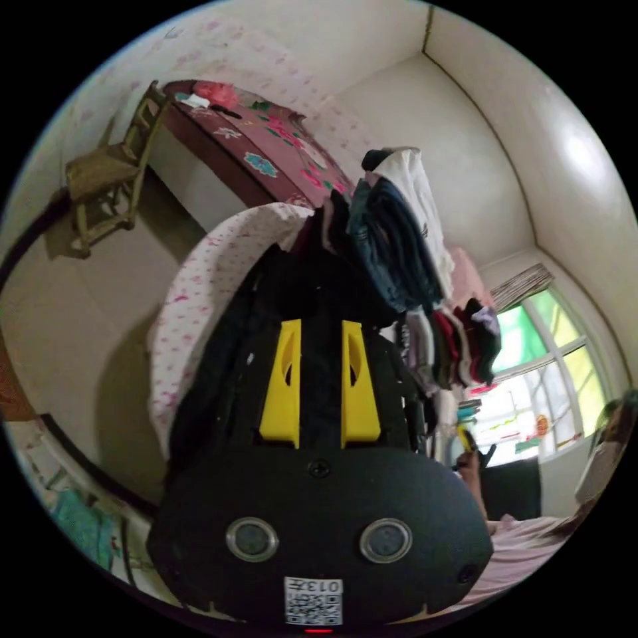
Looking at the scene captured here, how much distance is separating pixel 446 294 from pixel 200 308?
0.552m

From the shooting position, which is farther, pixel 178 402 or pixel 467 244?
pixel 467 244

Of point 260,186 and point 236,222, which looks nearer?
point 236,222

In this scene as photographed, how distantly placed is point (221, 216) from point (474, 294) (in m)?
2.525

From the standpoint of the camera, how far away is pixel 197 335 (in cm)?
26.7

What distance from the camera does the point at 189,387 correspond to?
9.13 inches

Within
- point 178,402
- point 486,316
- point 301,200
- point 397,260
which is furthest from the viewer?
point 301,200

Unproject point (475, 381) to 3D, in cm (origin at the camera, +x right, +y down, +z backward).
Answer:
(76.4, 27.9, -71.1)

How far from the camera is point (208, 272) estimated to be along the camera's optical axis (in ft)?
1.020

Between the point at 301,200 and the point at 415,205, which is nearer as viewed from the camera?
the point at 415,205

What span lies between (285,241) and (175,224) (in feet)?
3.848

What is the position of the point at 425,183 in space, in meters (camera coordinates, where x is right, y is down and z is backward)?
(0.234, -0.316, -0.310)

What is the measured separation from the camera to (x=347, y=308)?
51.2 centimetres

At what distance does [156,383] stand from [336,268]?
0.415 m

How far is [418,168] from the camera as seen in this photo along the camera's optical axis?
28.1 cm

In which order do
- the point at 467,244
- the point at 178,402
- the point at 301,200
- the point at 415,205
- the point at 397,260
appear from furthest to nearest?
the point at 467,244
the point at 301,200
the point at 397,260
the point at 415,205
the point at 178,402

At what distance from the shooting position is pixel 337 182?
1.637 m

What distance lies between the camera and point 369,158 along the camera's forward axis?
387mm

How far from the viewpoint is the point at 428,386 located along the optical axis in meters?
0.862

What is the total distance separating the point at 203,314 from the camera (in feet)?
0.935

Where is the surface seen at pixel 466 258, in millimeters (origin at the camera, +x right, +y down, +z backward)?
(1993, -904, -2014)

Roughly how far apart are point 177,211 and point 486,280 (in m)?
3.906

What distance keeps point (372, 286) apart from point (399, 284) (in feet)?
0.231
